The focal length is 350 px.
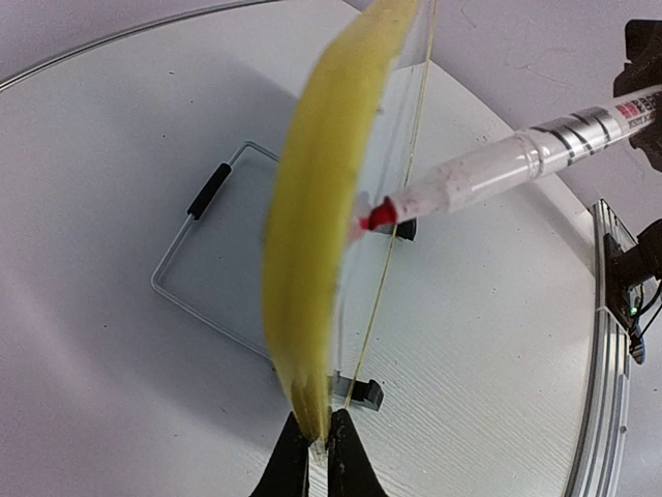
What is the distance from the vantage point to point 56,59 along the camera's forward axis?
28.8 cm

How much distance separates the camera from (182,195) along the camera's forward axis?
25.9 cm

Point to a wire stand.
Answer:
(198, 264)

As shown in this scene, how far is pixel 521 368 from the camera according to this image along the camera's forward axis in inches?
11.75

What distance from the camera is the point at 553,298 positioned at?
37.5 centimetres

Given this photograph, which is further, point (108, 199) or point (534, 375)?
point (534, 375)

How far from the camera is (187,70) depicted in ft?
1.101

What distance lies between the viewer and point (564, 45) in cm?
45.8

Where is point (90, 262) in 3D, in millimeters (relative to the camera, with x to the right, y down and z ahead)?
(-158, 14, 205)

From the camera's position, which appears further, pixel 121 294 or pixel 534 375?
pixel 534 375

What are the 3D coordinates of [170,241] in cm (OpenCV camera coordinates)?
(-10.8, 0.0, 23.6)

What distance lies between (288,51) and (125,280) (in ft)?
1.193

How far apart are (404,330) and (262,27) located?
44.4 cm

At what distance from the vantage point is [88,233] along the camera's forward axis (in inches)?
8.39

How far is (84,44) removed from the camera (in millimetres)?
321

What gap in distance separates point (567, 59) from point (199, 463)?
0.751 m

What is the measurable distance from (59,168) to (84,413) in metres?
0.188

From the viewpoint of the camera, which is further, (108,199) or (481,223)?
(481,223)
